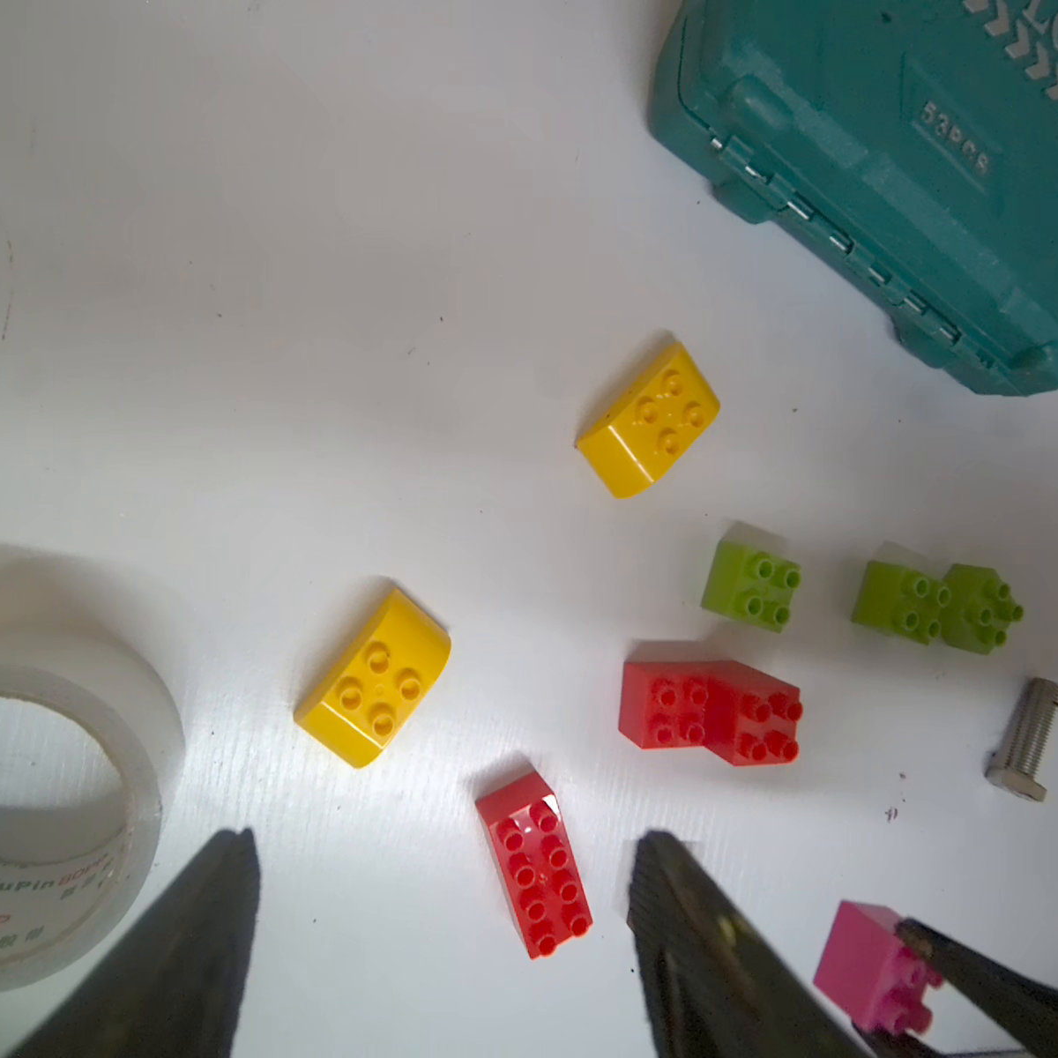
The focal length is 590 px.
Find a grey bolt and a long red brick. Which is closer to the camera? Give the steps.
Grey bolt: at (1024, 737), depth ≈ 33.6 cm
Long red brick: at (536, 875), depth ≈ 24.5 cm
Comparison: 24.5 < 33.6
Closer: long red brick
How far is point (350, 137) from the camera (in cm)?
22.3
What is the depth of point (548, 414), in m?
0.253
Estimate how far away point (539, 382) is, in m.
0.250
